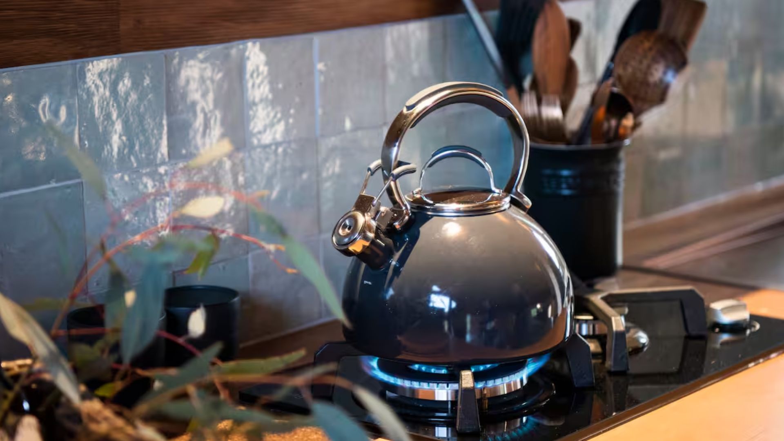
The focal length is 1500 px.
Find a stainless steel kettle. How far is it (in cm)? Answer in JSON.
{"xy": [452, 257], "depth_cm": 130.4}
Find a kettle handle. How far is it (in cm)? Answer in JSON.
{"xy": [445, 99], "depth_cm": 133.9}
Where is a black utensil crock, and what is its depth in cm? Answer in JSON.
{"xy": [579, 204], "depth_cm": 174.5}
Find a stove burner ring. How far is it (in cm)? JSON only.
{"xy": [448, 377], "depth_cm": 134.4}
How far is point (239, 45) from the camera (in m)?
1.544
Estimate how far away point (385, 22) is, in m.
1.702
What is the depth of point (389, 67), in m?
1.714
